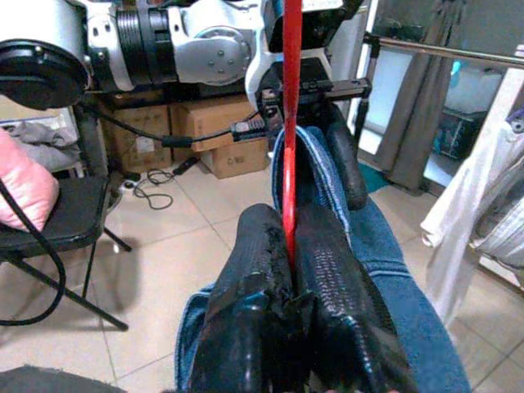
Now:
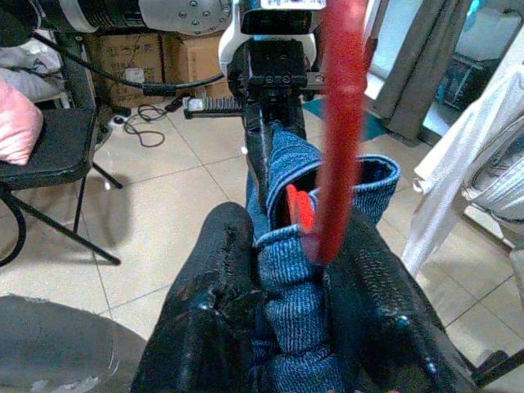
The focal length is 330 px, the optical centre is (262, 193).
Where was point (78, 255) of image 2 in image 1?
[85, 321]
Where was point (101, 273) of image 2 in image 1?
[108, 339]
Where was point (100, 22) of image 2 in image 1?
moved
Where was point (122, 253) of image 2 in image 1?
[130, 317]
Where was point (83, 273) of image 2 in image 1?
[90, 341]
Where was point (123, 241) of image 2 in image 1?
[131, 305]
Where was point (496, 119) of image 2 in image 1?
[491, 170]
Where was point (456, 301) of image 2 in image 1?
[482, 358]
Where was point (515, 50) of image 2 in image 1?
[499, 104]
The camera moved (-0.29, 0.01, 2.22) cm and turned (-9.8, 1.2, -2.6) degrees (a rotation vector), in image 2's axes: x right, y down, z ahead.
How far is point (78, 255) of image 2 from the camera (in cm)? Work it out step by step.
Same point in image 1: (85, 321)
Lens distortion: small
Without the rotation = (85, 321) rotated by (9.8, -1.2, 2.6) degrees = (80, 253)
Disparity in x = 80 - 78 = 2 px, too small to triangulate
Depth: about 104.6 cm
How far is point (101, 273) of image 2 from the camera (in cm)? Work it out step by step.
Same point in image 1: (108, 339)
Lens distortion: small
Without the rotation = (108, 339) rotated by (9.8, -1.2, 2.6) degrees = (103, 270)
Disparity in y = 270 - 273 = -3 px, too small to triangulate
Depth: about 100.3 cm
